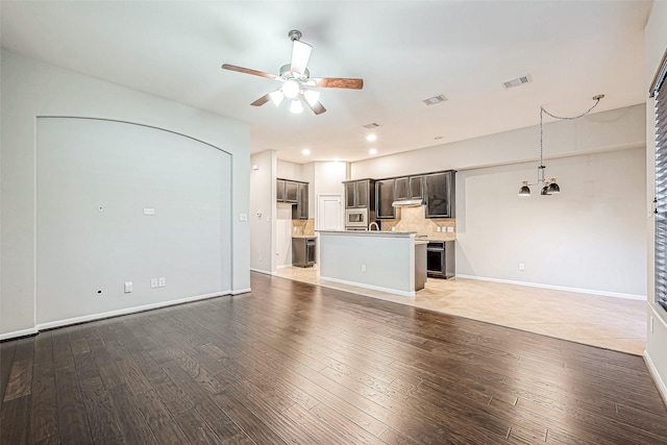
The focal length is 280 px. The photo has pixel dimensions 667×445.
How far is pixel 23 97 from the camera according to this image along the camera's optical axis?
3109 mm

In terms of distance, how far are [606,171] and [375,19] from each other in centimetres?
509

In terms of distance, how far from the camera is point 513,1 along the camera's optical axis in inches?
92.4

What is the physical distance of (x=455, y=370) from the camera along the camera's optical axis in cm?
235

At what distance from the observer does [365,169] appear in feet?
27.0

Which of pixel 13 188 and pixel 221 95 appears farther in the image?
pixel 221 95

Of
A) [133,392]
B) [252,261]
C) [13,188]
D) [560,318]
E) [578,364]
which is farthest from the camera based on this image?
[252,261]

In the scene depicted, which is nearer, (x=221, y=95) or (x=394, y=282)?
(x=221, y=95)

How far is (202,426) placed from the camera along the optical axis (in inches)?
67.0

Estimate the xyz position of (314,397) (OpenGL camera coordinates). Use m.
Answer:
(-0.14, -1.23, -1.99)

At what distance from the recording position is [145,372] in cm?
233

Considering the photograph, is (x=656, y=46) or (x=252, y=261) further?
(x=252, y=261)

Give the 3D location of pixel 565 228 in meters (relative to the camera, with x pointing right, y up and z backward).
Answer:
(4.37, -0.12, -5.33)

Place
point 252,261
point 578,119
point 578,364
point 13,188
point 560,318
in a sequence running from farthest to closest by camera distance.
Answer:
point 252,261 → point 578,119 → point 560,318 → point 13,188 → point 578,364

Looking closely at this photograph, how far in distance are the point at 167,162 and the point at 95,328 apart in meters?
2.37

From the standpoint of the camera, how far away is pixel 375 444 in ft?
5.10

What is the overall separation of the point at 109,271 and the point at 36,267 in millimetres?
682

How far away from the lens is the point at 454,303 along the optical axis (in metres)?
4.38

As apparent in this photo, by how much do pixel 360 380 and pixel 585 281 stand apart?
17.3 ft

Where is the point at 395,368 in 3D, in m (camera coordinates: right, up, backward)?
(0.53, -1.24, -2.39)

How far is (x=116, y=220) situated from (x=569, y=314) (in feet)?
20.6

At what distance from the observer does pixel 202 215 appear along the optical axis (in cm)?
464

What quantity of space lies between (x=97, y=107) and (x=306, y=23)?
2.96 m
